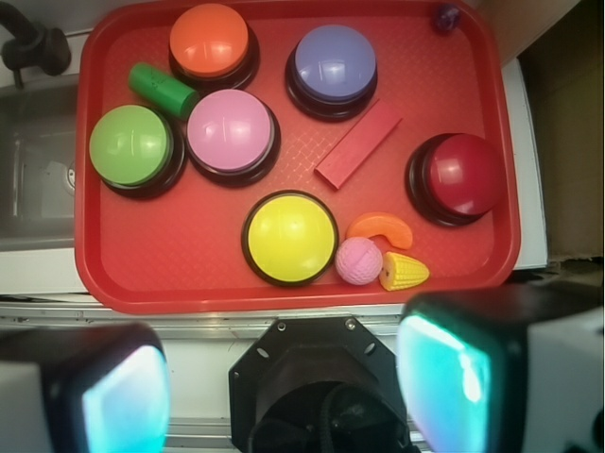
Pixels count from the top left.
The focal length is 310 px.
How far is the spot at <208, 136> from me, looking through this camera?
roughly 259 mm
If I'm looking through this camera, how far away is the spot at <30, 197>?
roughly 282 mm
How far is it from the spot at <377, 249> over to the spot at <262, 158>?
roughly 125 mm
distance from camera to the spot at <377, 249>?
roughly 260 mm
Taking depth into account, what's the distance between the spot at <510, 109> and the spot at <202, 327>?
roughly 368 mm
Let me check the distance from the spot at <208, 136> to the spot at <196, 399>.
roughly 232 mm
